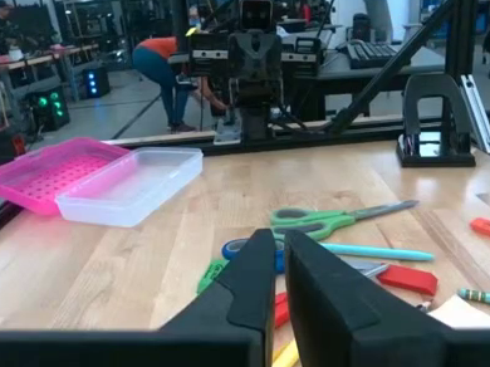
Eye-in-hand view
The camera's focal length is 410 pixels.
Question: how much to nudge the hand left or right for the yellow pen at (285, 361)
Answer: Right 1.9 centimetres

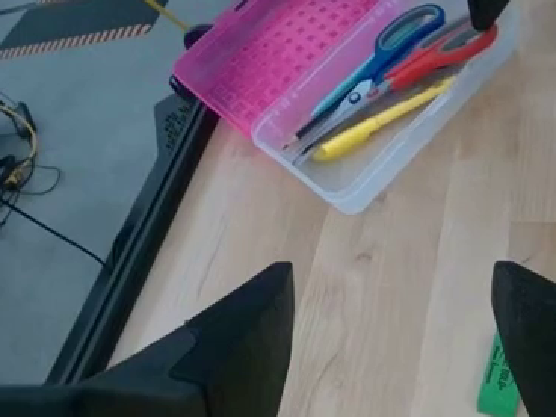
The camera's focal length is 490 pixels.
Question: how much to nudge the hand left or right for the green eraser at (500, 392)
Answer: Right 7.2 centimetres

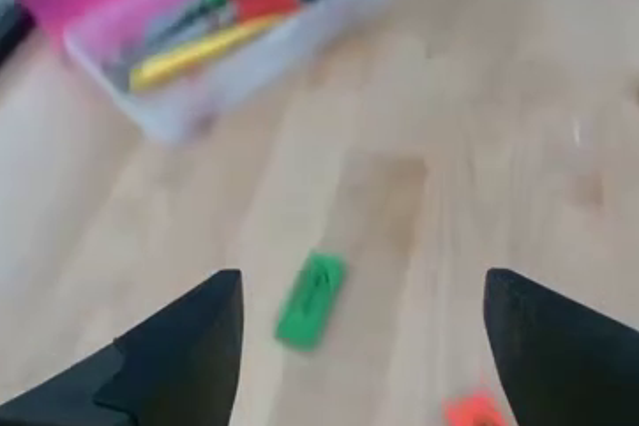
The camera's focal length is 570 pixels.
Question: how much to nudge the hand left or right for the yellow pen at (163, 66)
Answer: Left 11.9 centimetres

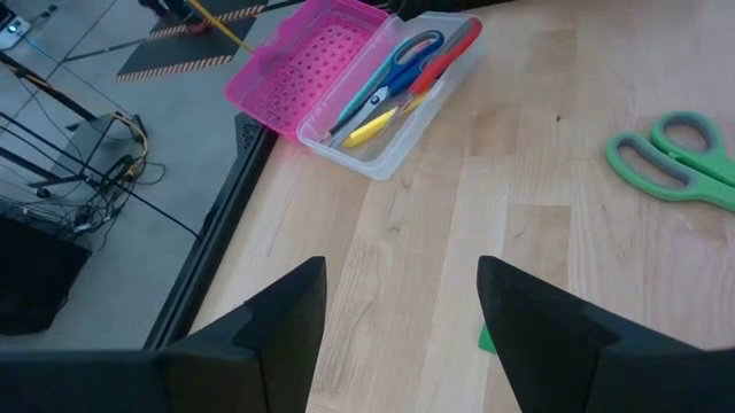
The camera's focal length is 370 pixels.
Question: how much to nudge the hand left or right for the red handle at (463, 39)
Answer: Right 8.4 centimetres

